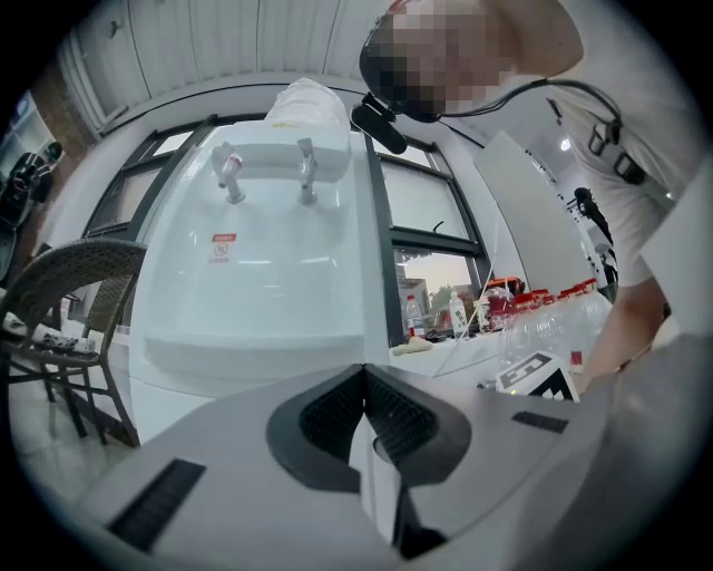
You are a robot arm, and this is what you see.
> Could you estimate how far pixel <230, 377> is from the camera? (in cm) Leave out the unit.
11.2
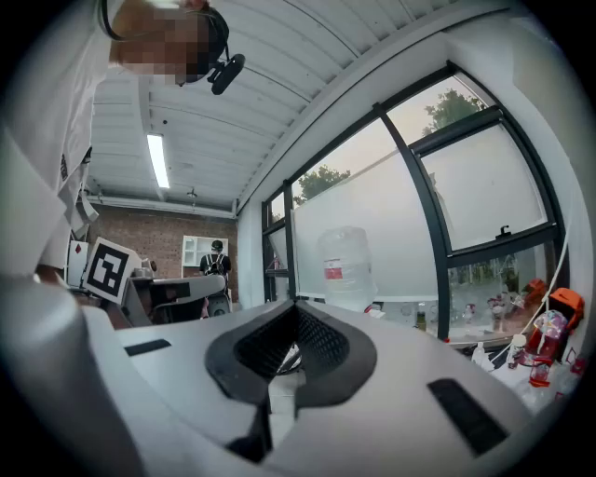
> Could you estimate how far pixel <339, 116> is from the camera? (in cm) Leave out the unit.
122.4
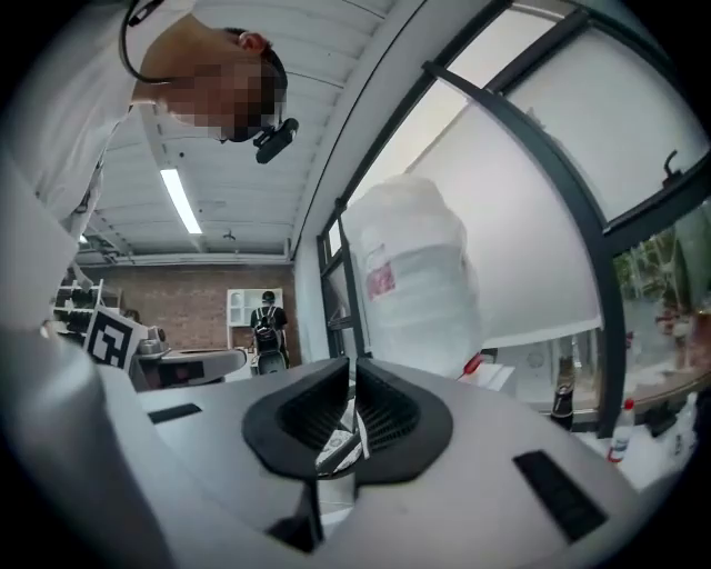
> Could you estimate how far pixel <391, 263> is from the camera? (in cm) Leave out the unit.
32.3
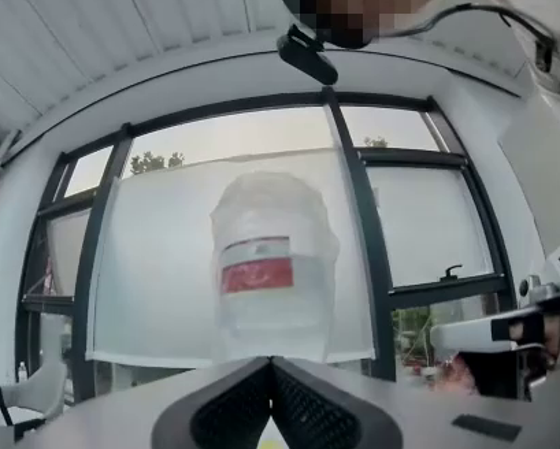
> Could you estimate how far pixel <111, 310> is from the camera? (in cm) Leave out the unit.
92.2
